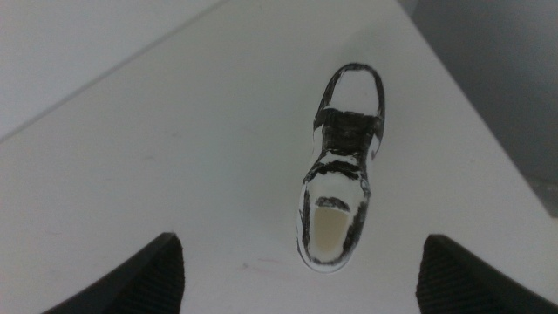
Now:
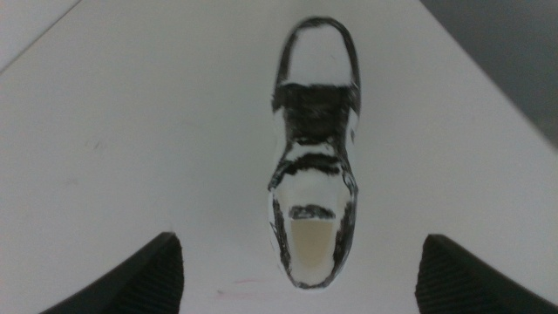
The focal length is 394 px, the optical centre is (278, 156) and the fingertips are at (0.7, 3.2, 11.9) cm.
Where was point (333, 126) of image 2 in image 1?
[358, 144]
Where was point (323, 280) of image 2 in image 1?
[332, 260]
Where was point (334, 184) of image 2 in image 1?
[353, 186]
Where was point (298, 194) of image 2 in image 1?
[325, 189]
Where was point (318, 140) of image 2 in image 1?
[346, 153]
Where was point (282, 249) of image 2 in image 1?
[305, 232]
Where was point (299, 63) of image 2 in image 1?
[339, 94]
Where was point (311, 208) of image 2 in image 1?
[333, 199]
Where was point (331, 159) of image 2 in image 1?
[354, 167]
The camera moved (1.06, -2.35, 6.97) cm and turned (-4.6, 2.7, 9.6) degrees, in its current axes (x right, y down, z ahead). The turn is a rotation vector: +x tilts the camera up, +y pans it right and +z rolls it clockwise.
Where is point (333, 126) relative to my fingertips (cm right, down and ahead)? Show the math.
In image 1: (358, 144)
Lens distortion: small
Corrected for the turn = (358, 144) rotated by (4.6, -2.7, -9.6) degrees = (334, 101)
Disparity in y = 101 − 126 = -25 px
Pixels from centre = 101 − 156 = -55 px
Depth = (focal length × move down − pixels from centre × move ahead) ÷ disparity = (394 × (-2.35) − (-55) × 6.97) ÷ (-25) = (-925.9 − (-383.35)) ÷ (-25) = -542.55 ÷ (-25) = 21.7 cm
Right of the camera = (x − centre x) × depth ÷ focal length = (333 − 278) × 21.7 ÷ 394 = 3.0 cm
Down from the camera = (y − centre y) × depth ÷ focal length = (126 − 156) × 21.7 ÷ 394 = -1.7 cm
From the fingertips = (right, down, depth) − fingertips = (3.0, -1.7, 21.7) − (0.7, 3.2, 11.9) = (2.3, -4.9, 9.8) cm
Between the fingers? no
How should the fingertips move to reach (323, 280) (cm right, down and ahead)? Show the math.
In image 1: (332, 260)
Lens distortion: small
Corrected for the turn = (332, 260) rotated by (4.6, -2.7, -9.6) degrees = (326, 218)
Disparity in y = 218 − 280 = -62 px
Pixels from centre = 218 − 156 = 62 px
Depth = (focal length × move down − pixels from centre × move ahead) ÷ disparity = (394 × (-2.35) − 62 × 6.97) ÷ (-62) = (-925.9 − 432.14) ÷ (-62) = -1358.04 ÷ (-62) = 21.9 cm
Right of the camera = (x − centre x) × depth ÷ focal length = (323 − 278) × 21.9 ÷ 394 = 2.5 cm
Down from the camera = (y − centre y) × depth ÷ focal length = (280 − 156) × 21.9 ÷ 394 = 6.9 cm
From the fingertips = (right, down, depth) − fingertips = (2.5, 6.9, 21.9) − (0.7, 3.2, 11.9) = (1.8, 3.7, 10.0) cm
Between the fingers? no
